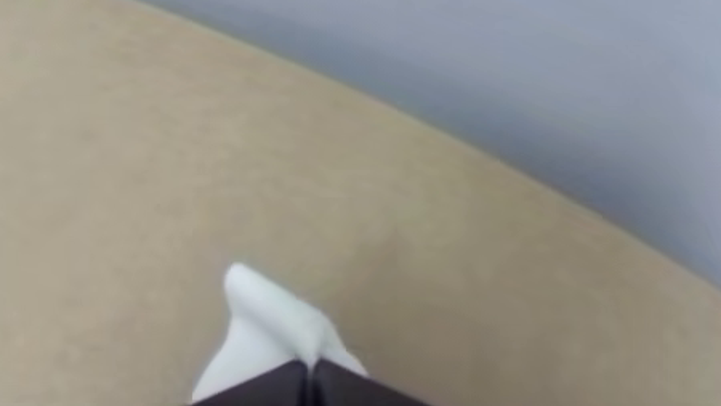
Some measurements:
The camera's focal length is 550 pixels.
camera-to-point at [18, 151] distance: 197 millimetres
camera-to-point at [72, 373] distance: 170 millimetres
camera-to-point at [438, 255] distance: 234 millimetres
camera-to-point at [226, 132] distance: 229 millimetres
camera-to-point at [189, 47] distance: 243 millimetres
camera-to-point at [398, 329] distance: 214 millimetres
distance from camera to the point at [50, 39]: 224 millimetres
